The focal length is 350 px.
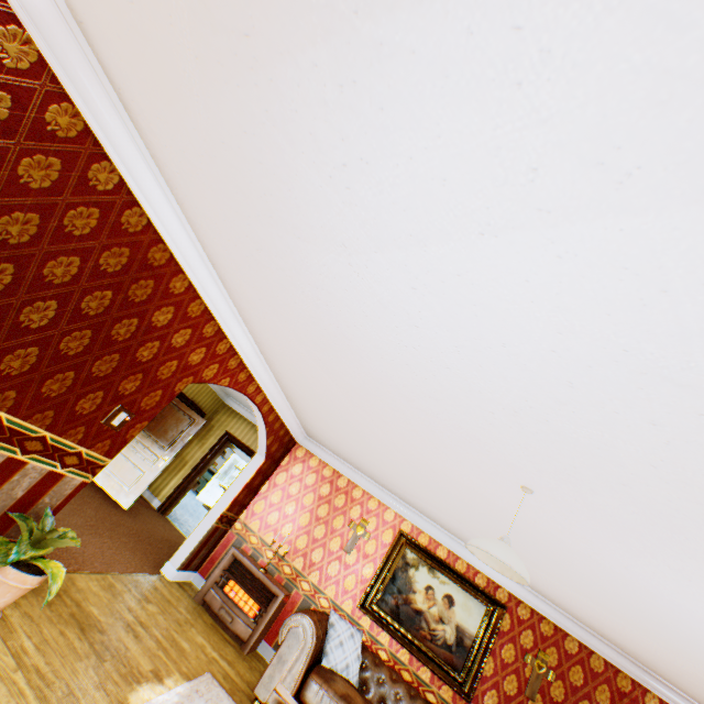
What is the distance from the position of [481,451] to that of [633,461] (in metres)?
1.16

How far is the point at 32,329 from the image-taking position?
253 cm

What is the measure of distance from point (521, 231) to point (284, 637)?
5401 millimetres

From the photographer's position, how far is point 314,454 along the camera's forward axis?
7285mm

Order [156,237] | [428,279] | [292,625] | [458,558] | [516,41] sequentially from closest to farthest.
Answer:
1. [516,41]
2. [428,279]
3. [156,237]
4. [292,625]
5. [458,558]

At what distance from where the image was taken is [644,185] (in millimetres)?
1009

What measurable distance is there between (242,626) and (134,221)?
19.3 ft

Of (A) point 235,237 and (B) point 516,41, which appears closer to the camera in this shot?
(B) point 516,41

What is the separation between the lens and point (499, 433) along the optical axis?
2.55 m

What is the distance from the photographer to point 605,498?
237 cm

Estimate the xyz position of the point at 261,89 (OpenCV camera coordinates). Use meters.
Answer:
(-0.40, -1.15, 1.55)

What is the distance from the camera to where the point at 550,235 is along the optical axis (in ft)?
4.18

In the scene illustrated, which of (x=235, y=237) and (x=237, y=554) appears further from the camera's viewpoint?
(x=237, y=554)

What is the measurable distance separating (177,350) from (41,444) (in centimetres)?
134

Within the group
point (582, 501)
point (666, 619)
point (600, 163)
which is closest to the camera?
point (600, 163)

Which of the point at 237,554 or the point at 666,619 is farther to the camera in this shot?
the point at 237,554

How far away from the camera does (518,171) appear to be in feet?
3.86

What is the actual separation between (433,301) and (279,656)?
16.3 ft

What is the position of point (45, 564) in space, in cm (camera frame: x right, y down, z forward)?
(-252, 175, 290)

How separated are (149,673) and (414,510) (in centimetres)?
432

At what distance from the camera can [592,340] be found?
1.50 meters

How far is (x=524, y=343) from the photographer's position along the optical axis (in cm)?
175

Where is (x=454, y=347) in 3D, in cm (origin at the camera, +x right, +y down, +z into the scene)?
(61, -3, 210)
